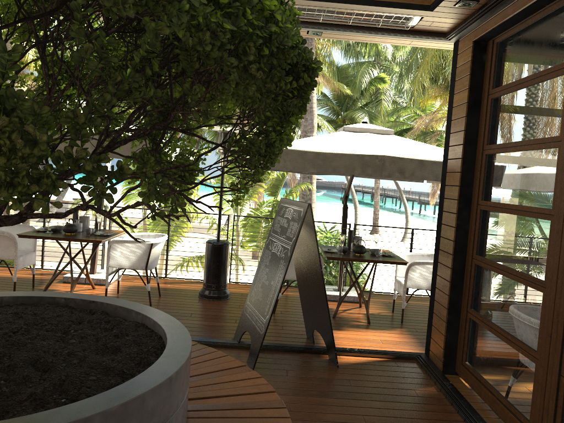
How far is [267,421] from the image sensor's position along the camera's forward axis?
214cm

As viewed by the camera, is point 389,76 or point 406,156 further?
point 389,76

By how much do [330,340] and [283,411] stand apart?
80.1 inches

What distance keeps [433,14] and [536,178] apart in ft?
5.16

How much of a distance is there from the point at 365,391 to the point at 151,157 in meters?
3.16

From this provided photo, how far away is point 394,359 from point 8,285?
15.4ft

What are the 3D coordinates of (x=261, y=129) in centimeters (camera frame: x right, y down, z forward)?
(-6, -22, 146)

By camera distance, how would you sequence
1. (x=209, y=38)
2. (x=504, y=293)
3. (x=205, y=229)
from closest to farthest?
1. (x=209, y=38)
2. (x=504, y=293)
3. (x=205, y=229)

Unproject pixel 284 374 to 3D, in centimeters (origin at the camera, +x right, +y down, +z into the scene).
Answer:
(2, 140, 396)

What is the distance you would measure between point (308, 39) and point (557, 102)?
35.0 ft

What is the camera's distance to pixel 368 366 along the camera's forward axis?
4268 millimetres

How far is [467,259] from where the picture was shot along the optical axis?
4142 millimetres

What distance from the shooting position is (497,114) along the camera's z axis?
384 centimetres

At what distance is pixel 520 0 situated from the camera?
10.9 ft

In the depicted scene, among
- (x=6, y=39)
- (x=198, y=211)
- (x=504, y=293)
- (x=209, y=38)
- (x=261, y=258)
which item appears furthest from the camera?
(x=198, y=211)

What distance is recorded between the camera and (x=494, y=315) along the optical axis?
11.9 feet

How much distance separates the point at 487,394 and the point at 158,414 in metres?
2.81

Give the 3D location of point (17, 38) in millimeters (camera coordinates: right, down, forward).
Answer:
(-1477, -913, 2731)

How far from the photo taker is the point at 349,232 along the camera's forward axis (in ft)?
19.8

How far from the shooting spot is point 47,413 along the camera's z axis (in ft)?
4.72

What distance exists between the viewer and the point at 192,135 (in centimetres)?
174

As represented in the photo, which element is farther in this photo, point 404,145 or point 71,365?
point 404,145

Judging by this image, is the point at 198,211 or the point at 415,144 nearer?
the point at 415,144
